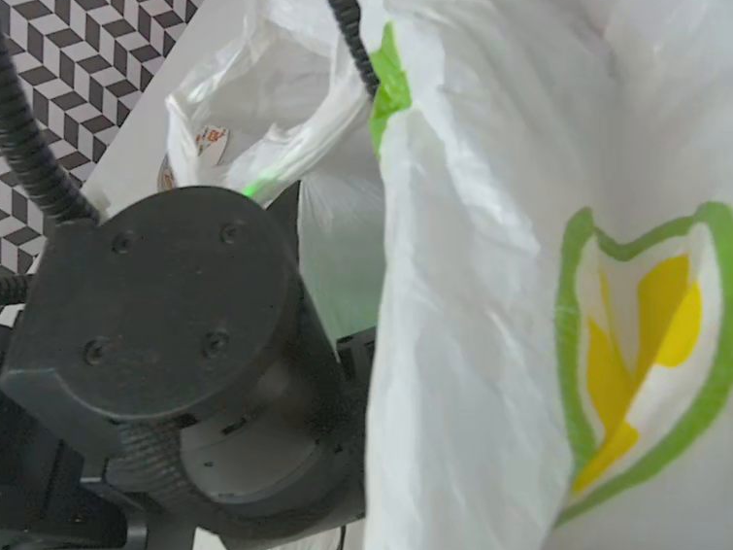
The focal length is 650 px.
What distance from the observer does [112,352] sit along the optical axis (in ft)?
0.42

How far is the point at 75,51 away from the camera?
2.279 feet

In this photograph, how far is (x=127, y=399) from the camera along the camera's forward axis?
122 mm

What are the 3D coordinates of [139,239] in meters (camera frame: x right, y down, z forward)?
(-0.050, -0.007, 0.140)

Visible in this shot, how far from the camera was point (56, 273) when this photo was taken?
0.453 ft

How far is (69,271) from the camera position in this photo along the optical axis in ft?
0.45

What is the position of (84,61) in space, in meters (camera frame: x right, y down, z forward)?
(-0.315, -0.224, 0.705)

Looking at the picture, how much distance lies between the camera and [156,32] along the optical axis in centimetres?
75.2

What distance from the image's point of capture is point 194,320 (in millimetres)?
129

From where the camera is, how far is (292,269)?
0.13m

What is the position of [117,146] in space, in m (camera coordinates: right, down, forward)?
(-0.265, -0.129, 0.678)

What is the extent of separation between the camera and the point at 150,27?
747 millimetres
